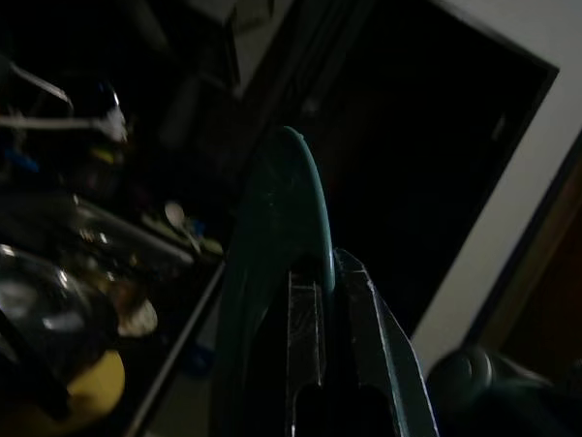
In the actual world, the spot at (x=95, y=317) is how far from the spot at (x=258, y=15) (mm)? Close to 873 mm.
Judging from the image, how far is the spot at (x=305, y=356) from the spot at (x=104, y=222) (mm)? 1127 mm
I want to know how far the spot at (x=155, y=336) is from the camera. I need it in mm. Maybe 600 mm.
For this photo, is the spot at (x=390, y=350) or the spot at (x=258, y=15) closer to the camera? The spot at (x=390, y=350) is nearer.
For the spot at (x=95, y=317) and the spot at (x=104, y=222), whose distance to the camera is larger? Farther: the spot at (x=104, y=222)
